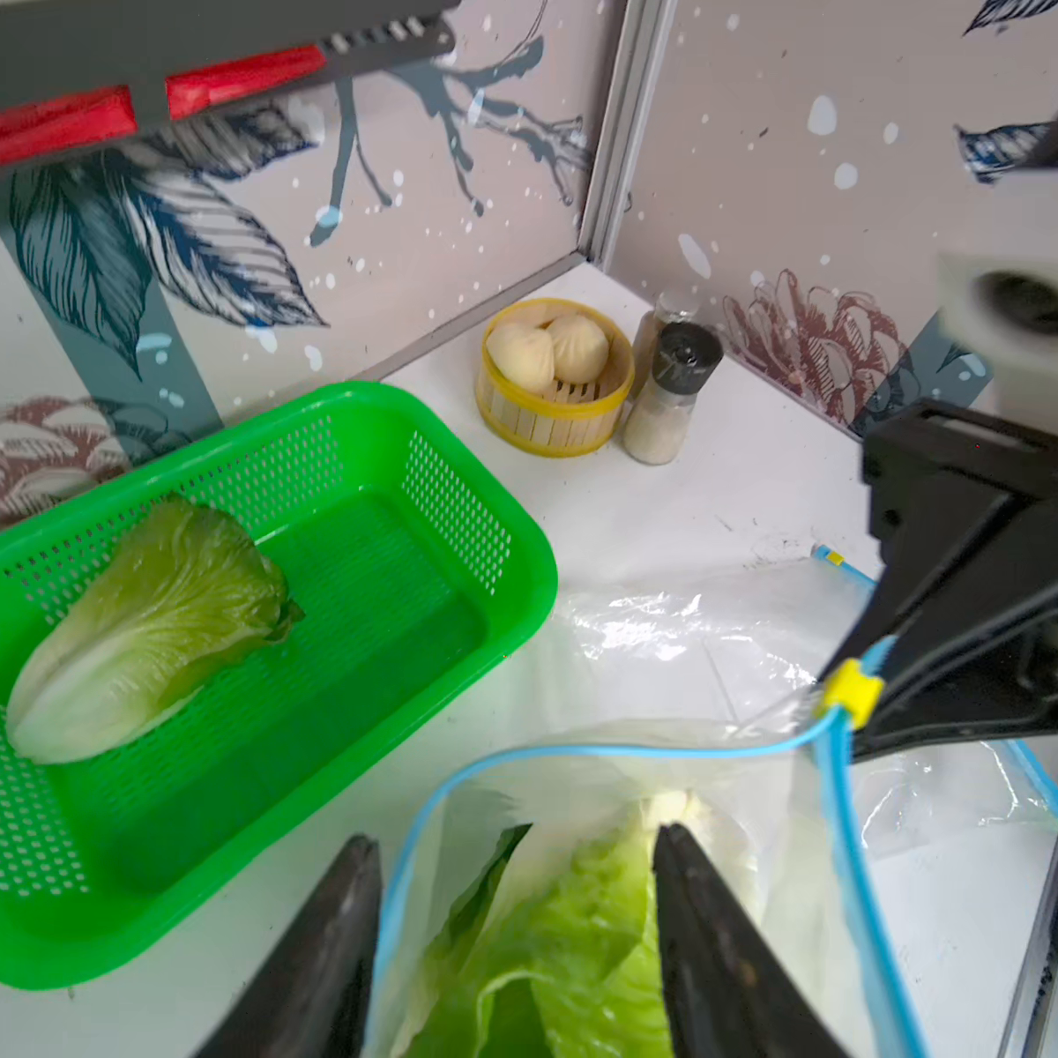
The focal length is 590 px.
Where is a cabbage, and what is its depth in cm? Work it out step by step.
Location: (188, 604)
Edges: (93, 581), (180, 707)
Span in pixels = sqrt((180 - 93)^2 + (707 - 581)^2) = 153 px
Actual span ≈ 9.6 cm
Depth = focal length * actual span / span in pixels = 590 * 9.6 / 153 = 37.0 cm
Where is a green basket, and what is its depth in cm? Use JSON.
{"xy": [82, 853], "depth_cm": 36.9}
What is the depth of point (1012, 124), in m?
0.521
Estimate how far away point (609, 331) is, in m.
0.645
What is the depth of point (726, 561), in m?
0.571
